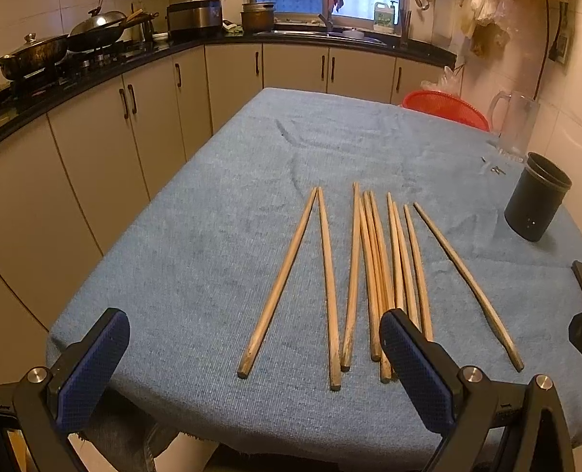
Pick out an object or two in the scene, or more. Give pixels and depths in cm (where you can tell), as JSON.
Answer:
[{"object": "glass jug", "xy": [515, 123]}, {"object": "blue tablecloth", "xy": [210, 241], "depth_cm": 27.9}, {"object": "red basket", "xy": [446, 108], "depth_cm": 96.9}]

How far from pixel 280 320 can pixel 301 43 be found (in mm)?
1565

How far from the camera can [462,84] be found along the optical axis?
115.0 centimetres

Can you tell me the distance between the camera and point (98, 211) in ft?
3.044

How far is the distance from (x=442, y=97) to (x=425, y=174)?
793 millimetres

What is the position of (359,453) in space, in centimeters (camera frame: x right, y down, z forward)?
(5.0, 14.3, 15.3)

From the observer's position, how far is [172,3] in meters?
1.601

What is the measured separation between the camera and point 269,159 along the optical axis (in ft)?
1.325

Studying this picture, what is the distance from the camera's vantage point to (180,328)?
208 millimetres

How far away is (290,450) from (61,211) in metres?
0.958

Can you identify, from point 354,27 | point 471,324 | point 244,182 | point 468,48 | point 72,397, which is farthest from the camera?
point 354,27

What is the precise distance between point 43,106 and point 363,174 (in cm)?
86.5

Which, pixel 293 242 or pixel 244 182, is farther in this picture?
pixel 244 182

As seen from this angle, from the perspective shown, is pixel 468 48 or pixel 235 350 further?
pixel 468 48

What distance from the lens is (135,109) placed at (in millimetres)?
1001

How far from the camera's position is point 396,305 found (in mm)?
235

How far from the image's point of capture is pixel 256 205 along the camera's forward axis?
1.063 ft

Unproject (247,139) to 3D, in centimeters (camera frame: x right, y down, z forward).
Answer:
(-6.7, -15.4, 44.8)
